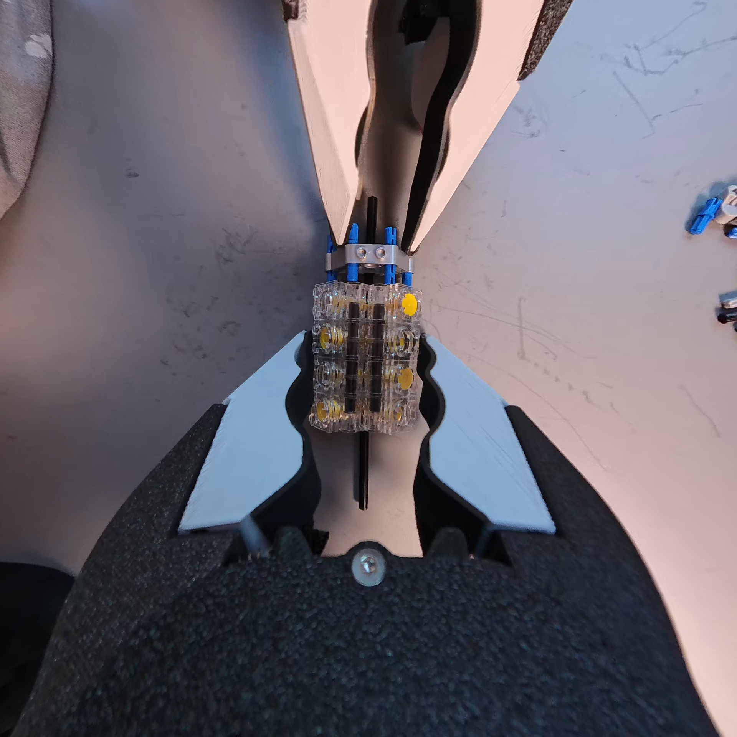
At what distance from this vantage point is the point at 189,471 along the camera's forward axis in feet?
0.24

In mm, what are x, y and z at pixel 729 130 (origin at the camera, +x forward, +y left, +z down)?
(145, -169, -112)

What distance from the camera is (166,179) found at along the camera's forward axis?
162mm

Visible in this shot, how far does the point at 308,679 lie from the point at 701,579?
210 mm

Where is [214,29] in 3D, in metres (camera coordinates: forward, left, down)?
(0.158, 0.079, -0.174)

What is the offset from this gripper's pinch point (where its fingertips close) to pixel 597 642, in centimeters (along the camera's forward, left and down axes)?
(-10.9, -3.2, 5.3)

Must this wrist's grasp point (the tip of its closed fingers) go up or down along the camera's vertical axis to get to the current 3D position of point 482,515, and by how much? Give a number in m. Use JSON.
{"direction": "down", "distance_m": 0.045}

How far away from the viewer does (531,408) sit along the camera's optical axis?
15.3 centimetres

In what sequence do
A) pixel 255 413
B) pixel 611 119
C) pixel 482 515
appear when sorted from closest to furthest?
pixel 482 515, pixel 255 413, pixel 611 119

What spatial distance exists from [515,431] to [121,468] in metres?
0.20

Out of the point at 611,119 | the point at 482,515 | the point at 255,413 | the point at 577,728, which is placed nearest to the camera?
the point at 577,728

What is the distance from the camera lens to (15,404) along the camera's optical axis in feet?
0.55

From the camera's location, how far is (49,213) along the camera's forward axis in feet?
0.54

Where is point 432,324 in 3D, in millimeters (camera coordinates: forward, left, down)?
(156, -32, -22)

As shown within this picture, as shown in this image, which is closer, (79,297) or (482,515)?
(482,515)

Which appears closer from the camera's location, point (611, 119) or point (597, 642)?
point (597, 642)

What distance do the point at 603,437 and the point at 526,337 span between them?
0.202ft

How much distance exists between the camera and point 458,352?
0.15 metres

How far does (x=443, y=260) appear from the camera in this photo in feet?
0.51

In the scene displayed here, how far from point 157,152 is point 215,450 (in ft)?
0.57

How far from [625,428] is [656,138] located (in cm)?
14.0

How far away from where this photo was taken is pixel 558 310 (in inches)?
5.97

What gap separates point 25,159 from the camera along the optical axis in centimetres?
16.0

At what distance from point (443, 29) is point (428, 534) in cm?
21.0

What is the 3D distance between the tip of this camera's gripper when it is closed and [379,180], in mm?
80

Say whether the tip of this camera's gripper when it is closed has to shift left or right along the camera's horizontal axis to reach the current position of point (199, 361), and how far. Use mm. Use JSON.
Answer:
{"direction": "left", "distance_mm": 89}

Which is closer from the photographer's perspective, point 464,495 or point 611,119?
point 464,495
